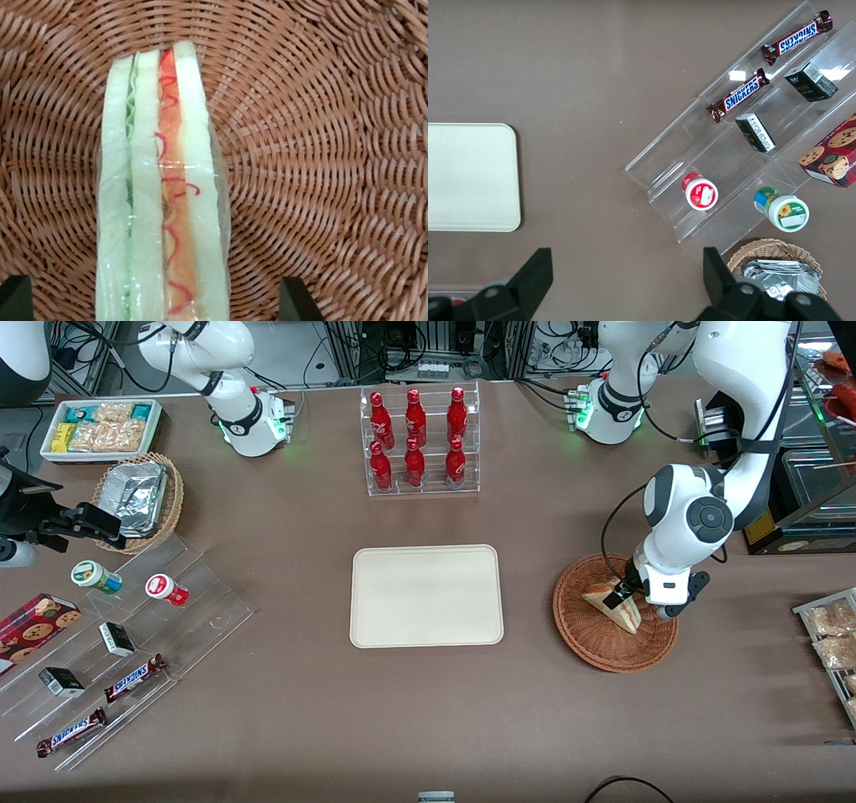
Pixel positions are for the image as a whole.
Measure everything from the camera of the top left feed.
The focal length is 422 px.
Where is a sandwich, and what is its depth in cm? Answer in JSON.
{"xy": [162, 207], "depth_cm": 16.8}
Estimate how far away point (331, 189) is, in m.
0.25
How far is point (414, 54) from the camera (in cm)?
20.4
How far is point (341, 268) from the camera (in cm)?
25.6
